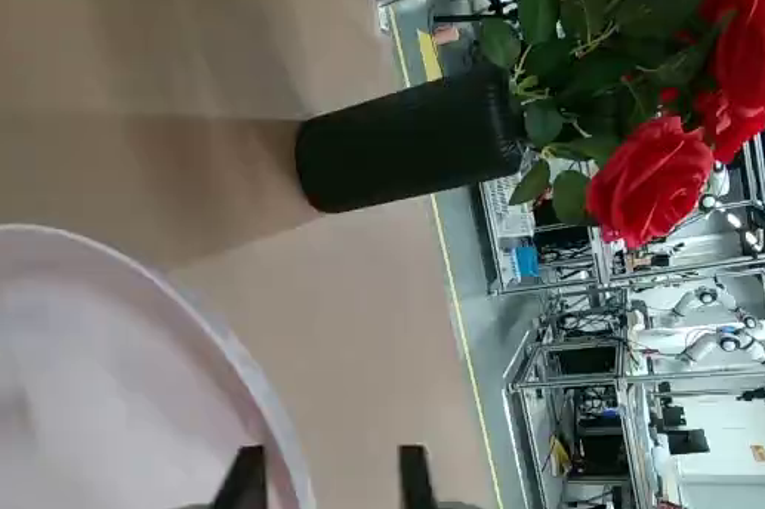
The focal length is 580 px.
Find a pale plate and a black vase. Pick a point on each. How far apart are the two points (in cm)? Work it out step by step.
Pale plate: at (108, 416), depth ≈ 19.0 cm
Black vase: at (450, 132), depth ≈ 46.1 cm
Offset in the image plane ≈ 22.0 cm
Depth offset = 46.1 - 19.0 = 27.1 cm
Distance = √(offset in the image plane² + depth offset²) = √(22.0² + 27.1²) = 34.9 cm
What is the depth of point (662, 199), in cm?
38.6
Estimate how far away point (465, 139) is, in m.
0.46
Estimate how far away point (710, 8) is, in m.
0.39
